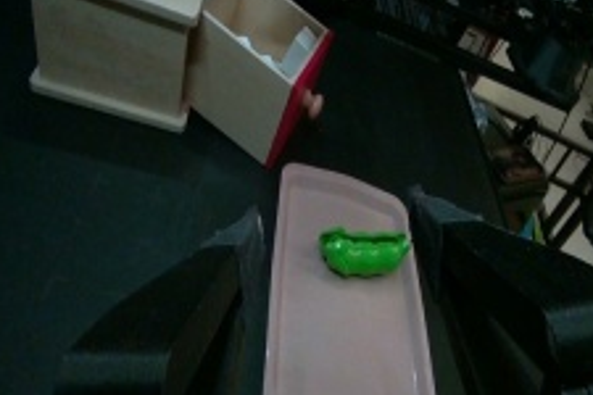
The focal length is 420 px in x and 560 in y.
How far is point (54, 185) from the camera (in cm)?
35.4
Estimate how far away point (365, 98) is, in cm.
59.5
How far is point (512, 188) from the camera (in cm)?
90.9
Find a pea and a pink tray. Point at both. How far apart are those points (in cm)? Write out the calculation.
Pea: pixel (365, 251), depth ≈ 39.1 cm
Pink tray: pixel (349, 383), depth ≈ 34.7 cm
Difference in the image plane ≈ 7.8 cm
Depth difference = 39.1 - 34.7 = 4.4 cm
Distance = sqrt(difference in the image plane^2 + depth difference^2) = sqrt(7.8^2 + 4.4^2) = 9.0 cm
